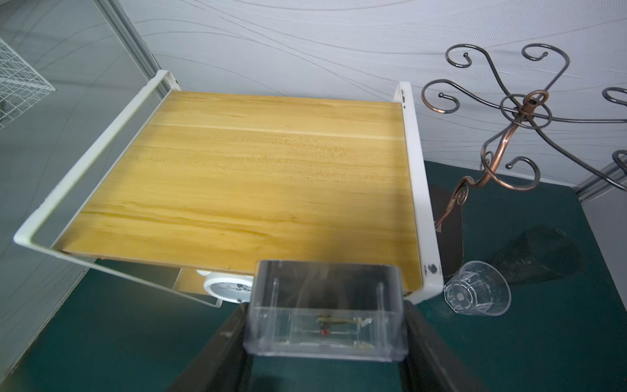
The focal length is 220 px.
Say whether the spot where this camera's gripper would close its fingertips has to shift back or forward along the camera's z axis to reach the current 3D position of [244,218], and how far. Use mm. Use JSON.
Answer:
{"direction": "forward", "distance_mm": 91}

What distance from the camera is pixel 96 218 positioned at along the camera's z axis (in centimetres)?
18.5

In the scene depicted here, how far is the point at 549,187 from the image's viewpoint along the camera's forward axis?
1.957 feet

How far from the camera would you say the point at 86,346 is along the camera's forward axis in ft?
1.397

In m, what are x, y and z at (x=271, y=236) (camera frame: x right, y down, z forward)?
(-0.036, 0.033, 0.177)

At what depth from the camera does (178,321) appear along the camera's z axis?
0.447m

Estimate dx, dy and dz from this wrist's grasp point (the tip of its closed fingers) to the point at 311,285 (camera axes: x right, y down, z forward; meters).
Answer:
(-0.007, -0.020, -0.016)

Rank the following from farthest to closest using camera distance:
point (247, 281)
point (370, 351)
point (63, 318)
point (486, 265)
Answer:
point (63, 318)
point (486, 265)
point (247, 281)
point (370, 351)

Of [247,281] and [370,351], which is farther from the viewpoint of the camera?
[247,281]

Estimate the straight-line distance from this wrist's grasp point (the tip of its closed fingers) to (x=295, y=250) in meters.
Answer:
0.080

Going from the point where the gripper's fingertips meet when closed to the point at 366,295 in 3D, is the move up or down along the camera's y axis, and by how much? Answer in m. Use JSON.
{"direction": "up", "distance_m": 0.018}

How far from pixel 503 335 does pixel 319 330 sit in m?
0.553

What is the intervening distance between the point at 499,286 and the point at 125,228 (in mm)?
542

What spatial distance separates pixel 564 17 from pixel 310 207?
0.507 m

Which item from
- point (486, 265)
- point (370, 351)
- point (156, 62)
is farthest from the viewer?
point (156, 62)

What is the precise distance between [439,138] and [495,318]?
398 mm

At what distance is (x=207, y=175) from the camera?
208mm

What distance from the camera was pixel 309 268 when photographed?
0.266 ft

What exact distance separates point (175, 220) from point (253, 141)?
0.331 feet

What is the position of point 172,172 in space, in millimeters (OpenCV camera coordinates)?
(-138, -18, 210)

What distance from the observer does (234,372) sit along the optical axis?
0.072 meters

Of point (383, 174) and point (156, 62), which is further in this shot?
point (156, 62)

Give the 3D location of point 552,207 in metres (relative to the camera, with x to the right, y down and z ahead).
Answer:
(0.608, 0.035, 0.565)

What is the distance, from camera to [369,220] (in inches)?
7.18

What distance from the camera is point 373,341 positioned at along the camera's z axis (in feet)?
0.236

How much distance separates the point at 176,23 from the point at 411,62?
53.3 cm

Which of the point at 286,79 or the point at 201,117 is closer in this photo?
the point at 201,117
